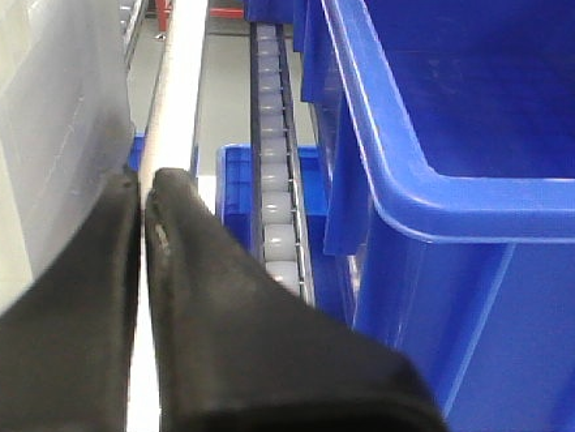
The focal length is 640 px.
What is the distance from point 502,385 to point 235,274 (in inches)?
8.98

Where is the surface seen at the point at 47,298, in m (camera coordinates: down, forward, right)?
(0.010, 0.077, -0.028)

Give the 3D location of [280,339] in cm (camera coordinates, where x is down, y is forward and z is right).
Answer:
(1.2, 6.6, -0.1)

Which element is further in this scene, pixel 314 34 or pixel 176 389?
pixel 314 34

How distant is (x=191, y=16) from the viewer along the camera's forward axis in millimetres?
631

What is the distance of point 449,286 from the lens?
23.4 centimetres

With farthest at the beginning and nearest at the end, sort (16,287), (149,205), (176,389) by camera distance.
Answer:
(16,287) > (149,205) > (176,389)

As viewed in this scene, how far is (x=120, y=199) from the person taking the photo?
11.1 centimetres

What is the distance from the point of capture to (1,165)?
254 millimetres

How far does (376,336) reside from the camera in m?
0.269

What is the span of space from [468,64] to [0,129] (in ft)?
1.628

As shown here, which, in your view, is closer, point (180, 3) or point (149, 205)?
point (149, 205)

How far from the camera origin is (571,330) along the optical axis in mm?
256

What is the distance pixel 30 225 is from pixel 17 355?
243 millimetres

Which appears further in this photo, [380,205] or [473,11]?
[473,11]

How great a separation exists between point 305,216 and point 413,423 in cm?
42.8

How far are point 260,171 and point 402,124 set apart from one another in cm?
30.1

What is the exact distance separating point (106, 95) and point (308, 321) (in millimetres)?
419

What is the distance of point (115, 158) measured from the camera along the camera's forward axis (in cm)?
50.1

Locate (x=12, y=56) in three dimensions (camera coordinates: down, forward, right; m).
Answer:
(-0.065, 0.259, -0.112)

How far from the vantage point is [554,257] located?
0.222 m

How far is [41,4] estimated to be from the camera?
0.295 metres

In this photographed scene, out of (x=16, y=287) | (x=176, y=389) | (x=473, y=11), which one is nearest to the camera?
(x=176, y=389)
